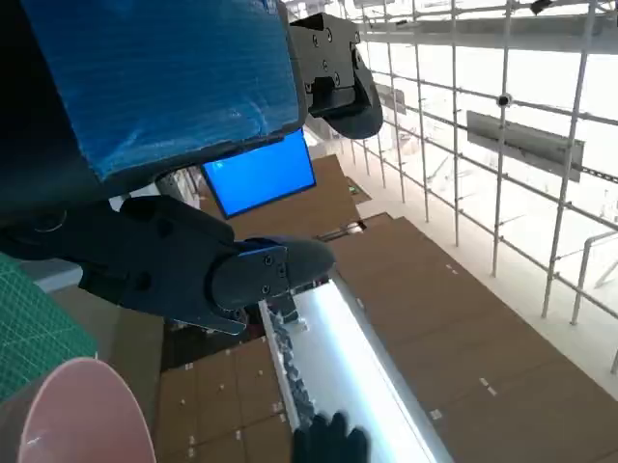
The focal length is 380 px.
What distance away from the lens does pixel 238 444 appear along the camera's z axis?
6.991 feet

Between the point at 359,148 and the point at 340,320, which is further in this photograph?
the point at 359,148

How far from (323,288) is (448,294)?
108.6 cm

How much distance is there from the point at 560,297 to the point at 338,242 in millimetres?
1811

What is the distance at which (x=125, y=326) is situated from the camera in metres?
2.334

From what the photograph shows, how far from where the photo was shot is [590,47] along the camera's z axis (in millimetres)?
1914

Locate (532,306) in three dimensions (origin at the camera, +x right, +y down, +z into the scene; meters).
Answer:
(1.717, 0.553, 2.868)

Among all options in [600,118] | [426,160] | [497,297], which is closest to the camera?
[600,118]

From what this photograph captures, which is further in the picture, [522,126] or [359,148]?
[359,148]

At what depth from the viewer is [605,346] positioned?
7.917 ft

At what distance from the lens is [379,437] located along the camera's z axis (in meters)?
2.212

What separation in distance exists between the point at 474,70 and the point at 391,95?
1.209 metres

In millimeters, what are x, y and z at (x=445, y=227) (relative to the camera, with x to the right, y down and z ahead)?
(1357, -66, 3720)

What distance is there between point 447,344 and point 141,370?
1956mm

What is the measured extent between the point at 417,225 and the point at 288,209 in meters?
1.371

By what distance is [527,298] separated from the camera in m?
2.941

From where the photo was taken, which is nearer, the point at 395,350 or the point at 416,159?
the point at 395,350

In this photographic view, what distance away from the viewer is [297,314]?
317.0cm

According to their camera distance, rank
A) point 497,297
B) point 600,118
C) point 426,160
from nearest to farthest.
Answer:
point 600,118 < point 497,297 < point 426,160

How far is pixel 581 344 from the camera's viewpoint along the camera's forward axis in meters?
2.455

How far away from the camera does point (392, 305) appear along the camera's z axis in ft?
9.235

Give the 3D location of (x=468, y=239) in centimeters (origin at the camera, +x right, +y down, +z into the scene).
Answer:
(148.7, 5.4, 348.5)

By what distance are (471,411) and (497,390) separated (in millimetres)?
211
